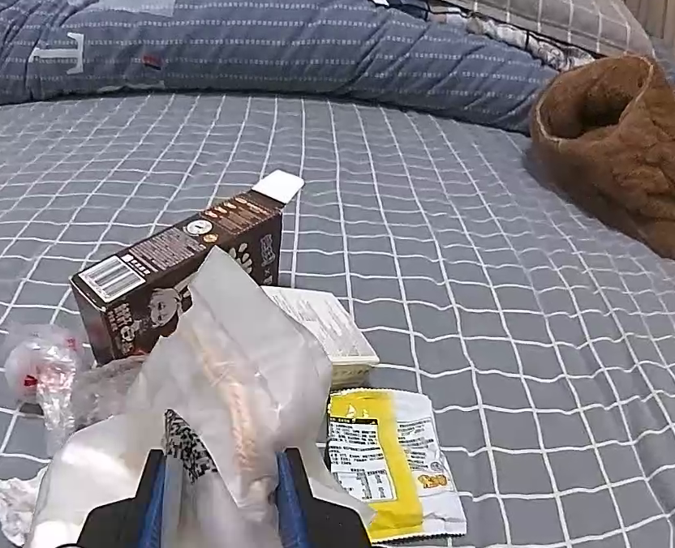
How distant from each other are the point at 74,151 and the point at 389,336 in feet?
1.857

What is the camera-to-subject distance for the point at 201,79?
2.926 ft

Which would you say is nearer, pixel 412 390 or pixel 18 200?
pixel 412 390

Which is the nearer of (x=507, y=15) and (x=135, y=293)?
(x=135, y=293)

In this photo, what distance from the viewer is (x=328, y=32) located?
85.1 cm

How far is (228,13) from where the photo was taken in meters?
0.825

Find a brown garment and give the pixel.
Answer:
(655, 173)

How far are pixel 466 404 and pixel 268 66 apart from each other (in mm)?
740

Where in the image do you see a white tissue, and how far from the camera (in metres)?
(10, 502), 0.208 metres

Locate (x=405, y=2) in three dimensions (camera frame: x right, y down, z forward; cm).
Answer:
(16.2, -54.8, 90.5)

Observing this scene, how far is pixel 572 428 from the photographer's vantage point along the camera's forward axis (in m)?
0.353

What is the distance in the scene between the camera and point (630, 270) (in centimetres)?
55.4

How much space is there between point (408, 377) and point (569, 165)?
0.496 m

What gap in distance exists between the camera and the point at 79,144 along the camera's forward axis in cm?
69.9

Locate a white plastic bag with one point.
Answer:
(233, 433)

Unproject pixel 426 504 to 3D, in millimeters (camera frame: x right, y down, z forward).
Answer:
(57, 131, 267)

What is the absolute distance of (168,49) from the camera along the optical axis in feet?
2.736

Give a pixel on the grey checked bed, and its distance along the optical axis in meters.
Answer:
[500,303], 0.462 meters

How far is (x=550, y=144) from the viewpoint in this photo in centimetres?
70.4

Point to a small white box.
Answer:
[330, 327]

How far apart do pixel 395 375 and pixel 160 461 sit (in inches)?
11.57

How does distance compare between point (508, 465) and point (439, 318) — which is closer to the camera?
point (508, 465)

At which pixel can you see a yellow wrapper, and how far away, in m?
(387, 457), 0.294 m
